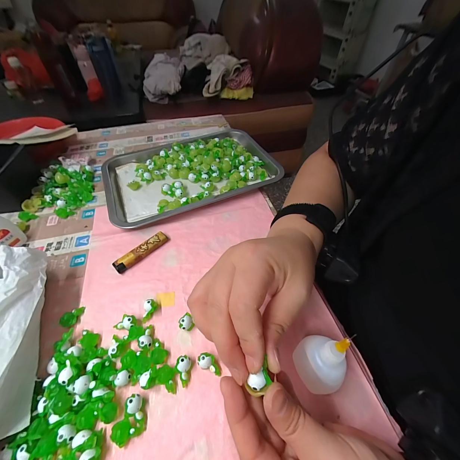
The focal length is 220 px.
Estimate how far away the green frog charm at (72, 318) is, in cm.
26.3
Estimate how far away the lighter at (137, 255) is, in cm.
32.2
